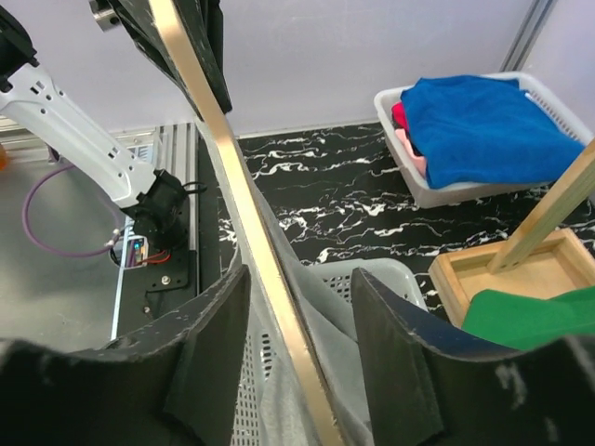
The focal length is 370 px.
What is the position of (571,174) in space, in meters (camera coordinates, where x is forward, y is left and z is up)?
(0.409, -0.307, 0.060)

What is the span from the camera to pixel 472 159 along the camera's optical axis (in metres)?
0.57

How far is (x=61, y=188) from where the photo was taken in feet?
2.37

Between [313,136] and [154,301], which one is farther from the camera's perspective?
[313,136]

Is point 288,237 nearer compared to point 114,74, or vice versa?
point 288,237

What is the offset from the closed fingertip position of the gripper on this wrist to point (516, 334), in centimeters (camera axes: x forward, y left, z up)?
(29.4, -26.6, -11.3)

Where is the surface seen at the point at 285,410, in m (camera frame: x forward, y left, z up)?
(0.488, 0.021, -0.247)

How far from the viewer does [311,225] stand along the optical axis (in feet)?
2.18

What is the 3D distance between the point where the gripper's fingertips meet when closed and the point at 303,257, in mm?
480

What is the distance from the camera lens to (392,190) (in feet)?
2.32

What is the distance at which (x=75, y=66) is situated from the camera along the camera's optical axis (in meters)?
0.68

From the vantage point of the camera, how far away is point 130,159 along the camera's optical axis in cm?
49.8

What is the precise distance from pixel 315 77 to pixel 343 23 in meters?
0.12

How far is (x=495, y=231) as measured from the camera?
650mm

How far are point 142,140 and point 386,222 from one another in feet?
1.80

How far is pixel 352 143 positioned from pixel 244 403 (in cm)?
54.7

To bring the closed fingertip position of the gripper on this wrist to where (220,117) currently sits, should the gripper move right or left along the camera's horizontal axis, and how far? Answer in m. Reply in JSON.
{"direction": "left", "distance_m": 0.029}

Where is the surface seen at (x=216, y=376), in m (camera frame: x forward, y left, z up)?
(0.094, 0.022, -0.039)

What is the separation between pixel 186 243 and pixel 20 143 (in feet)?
1.62

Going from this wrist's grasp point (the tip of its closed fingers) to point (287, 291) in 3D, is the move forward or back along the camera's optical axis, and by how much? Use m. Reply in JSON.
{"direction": "back", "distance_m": 0.025}

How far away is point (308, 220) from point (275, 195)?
0.09m

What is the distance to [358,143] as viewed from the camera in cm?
78.1

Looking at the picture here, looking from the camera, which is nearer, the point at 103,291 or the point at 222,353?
the point at 222,353

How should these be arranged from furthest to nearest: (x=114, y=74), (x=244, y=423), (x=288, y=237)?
(x=114, y=74) > (x=288, y=237) > (x=244, y=423)

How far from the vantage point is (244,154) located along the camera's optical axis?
767 mm

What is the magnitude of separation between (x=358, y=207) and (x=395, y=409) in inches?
24.29

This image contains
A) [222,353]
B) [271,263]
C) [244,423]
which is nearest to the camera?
[222,353]
